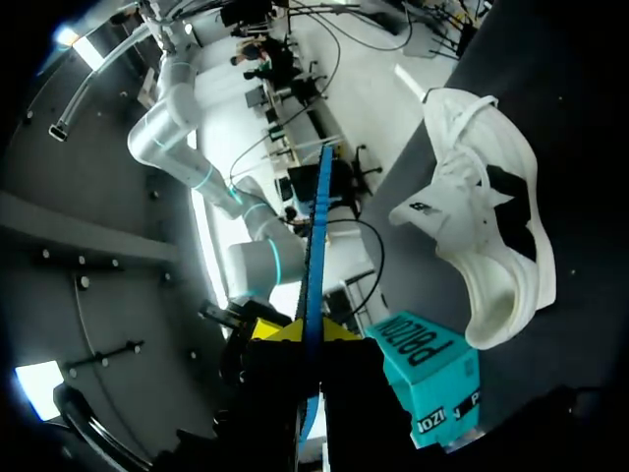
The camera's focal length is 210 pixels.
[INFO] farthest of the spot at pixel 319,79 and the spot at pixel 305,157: the spot at pixel 305,157
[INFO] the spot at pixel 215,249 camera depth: 11 ft
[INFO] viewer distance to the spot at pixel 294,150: 10 ft
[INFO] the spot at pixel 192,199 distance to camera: 9 ft
